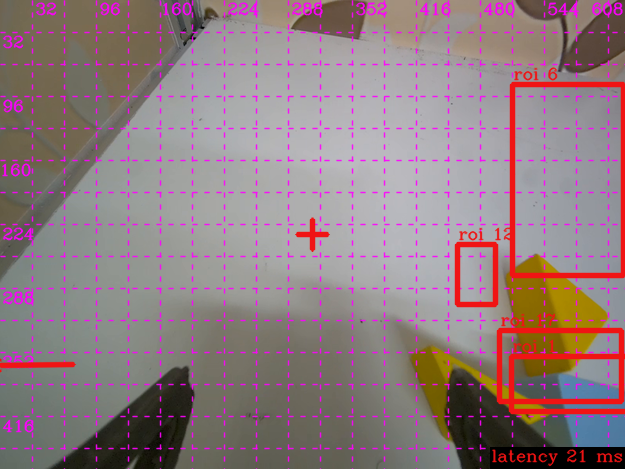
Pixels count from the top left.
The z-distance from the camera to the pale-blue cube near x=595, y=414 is 11.0 centimeters.
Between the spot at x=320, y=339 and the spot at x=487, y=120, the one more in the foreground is the spot at x=320, y=339.
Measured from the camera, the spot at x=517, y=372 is 14.4 centimeters away.
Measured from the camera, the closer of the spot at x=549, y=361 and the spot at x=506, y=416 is the spot at x=506, y=416.
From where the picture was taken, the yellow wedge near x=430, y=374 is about 12.7 centimeters away.
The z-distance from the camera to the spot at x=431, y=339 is 15.1 centimeters.
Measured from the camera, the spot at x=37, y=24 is 21.4 centimeters away.
